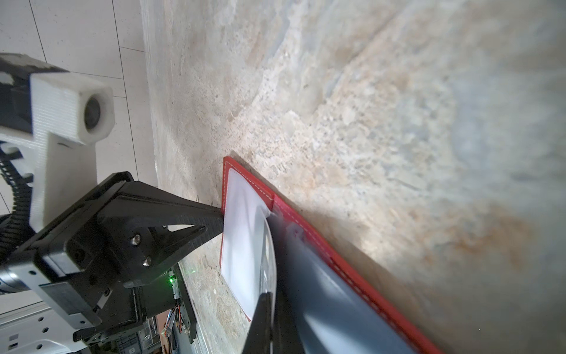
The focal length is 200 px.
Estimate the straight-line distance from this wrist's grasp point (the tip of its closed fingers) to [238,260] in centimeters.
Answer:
6.6

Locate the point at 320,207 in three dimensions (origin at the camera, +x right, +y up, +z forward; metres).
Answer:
(0.020, -0.007, 0.084)

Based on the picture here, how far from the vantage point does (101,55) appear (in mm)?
435

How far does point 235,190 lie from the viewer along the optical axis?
0.464 ft

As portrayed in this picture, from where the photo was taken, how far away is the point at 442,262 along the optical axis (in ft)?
0.17

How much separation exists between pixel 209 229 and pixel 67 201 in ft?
0.31

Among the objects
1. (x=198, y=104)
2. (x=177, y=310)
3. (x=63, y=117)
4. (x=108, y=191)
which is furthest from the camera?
(x=177, y=310)

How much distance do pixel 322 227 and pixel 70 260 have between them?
0.14 metres

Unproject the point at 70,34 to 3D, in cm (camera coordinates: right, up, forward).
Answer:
(-40.9, 29.8, 40.2)

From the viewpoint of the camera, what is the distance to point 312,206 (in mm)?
87

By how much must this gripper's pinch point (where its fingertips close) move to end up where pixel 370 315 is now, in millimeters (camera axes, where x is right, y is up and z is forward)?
(34, 11, -27)

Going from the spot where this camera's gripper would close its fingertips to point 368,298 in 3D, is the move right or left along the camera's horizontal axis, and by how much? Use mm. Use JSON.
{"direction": "right", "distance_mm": 35}

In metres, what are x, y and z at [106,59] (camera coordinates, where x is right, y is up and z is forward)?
(-0.369, 0.274, 0.441)

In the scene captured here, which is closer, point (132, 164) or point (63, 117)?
point (63, 117)

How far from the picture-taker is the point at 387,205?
0.06 m

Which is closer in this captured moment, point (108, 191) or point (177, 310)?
point (108, 191)

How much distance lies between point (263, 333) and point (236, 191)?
0.09 m

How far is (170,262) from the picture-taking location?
0.16m

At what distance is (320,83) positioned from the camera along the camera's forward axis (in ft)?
0.25

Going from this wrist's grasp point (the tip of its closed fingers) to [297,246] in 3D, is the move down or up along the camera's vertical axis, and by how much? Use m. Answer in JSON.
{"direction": "up", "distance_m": 0.026}

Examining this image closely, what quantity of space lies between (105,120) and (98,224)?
64 millimetres

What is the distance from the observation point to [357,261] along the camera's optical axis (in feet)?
0.24

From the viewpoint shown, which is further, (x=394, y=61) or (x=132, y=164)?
(x=132, y=164)

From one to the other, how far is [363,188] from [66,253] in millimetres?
153

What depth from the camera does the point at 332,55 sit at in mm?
70

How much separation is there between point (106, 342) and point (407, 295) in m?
0.46

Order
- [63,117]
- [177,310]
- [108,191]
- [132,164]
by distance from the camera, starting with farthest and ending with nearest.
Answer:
[132,164], [177,310], [108,191], [63,117]
